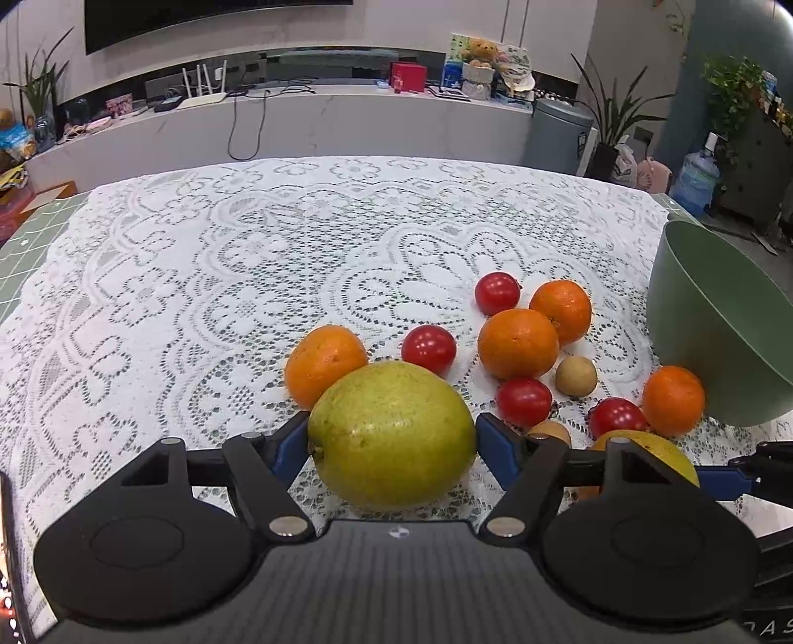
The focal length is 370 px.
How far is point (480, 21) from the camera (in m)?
1.194
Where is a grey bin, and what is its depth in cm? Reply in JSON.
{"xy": [560, 128], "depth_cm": 118.8}
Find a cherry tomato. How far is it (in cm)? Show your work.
Position in the image: (430, 347)
Opposite edges: (405, 337), (454, 358)
Apparent size = √((454 - 405)² + (358 - 337)²) = 53 px
Actual size ≈ 3.0 cm
Depth = focal length × actual size / apparent size = 370 × 3.0 / 53 = 20.9 cm
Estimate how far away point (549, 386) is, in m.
0.215
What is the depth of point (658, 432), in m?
0.187
